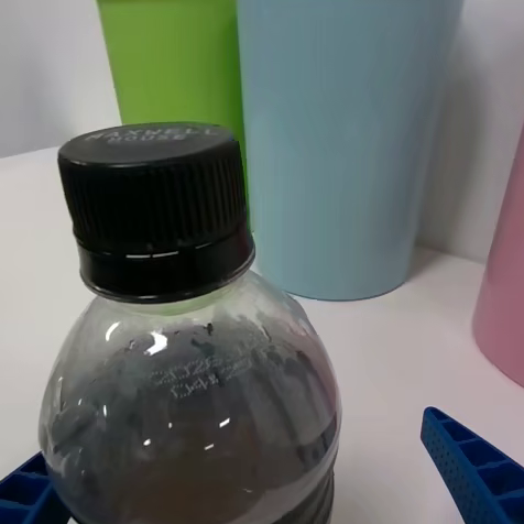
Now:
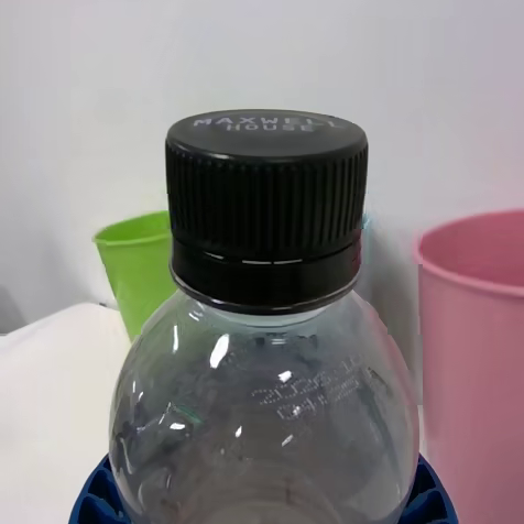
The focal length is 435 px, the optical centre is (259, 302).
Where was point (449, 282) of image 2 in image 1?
out of view
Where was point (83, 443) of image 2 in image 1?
[63, 258]
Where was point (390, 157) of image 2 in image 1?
out of view
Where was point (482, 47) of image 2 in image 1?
out of view
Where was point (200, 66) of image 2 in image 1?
out of view
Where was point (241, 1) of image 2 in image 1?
out of view
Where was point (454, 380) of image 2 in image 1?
out of view
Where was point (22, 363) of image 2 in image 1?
out of view
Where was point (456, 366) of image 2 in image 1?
out of view
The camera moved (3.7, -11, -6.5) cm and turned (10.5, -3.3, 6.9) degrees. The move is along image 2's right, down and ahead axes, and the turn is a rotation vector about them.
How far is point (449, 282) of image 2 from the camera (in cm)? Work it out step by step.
Same point in image 1: out of view, so can't triangulate
Estimated depth ≈ 24.0 cm
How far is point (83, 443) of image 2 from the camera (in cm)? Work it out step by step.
Same point in image 1: (63, 258)
Lens distortion: small
With the camera's turn undone = (63, 258) rotated by (-10.5, 3.3, -6.9) degrees = (93, 360)
Parallax in y = 360 - 443 = -83 px
Pixels from centre = 360 - 302 = 58 px
Depth = (focal length × move down - pixels from centre × move ahead) / parallax = (435 × (-11) - 58 × (-6.5)) / (-83) = (-4785 - (-377)) / (-83) = -4408 / (-83) = 53.1 cm
